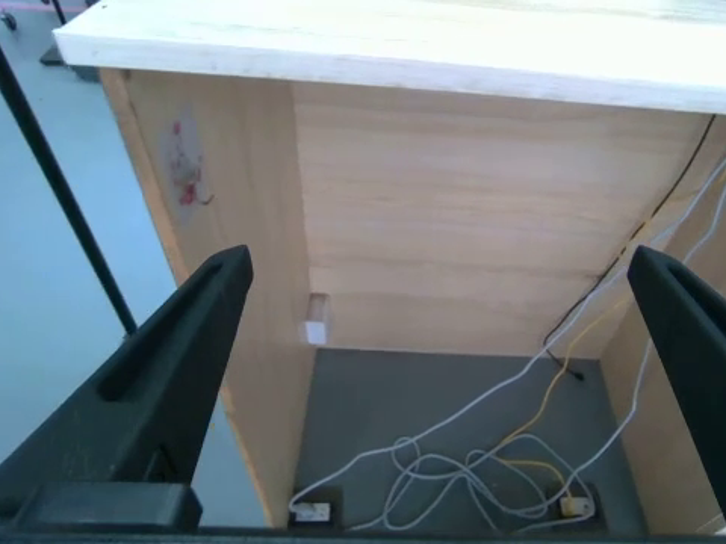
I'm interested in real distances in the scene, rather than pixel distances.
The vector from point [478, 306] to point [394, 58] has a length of 95.8 cm.
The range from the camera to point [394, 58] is 23.1 cm.
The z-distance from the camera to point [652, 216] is 92.2 cm.
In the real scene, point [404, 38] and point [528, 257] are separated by 84.5 cm, point to point.
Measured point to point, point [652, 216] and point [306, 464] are 86.8 cm apart.
